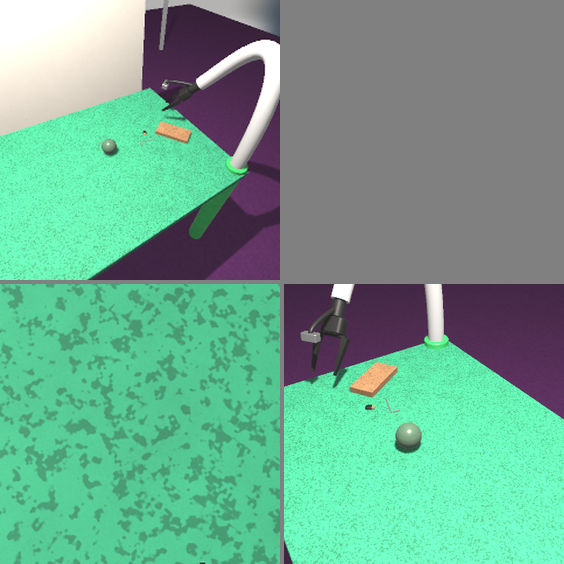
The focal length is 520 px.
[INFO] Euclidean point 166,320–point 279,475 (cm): 6
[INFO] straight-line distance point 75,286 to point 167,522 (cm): 9
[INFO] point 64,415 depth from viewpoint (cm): 17
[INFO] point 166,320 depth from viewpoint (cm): 18
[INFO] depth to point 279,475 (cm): 18
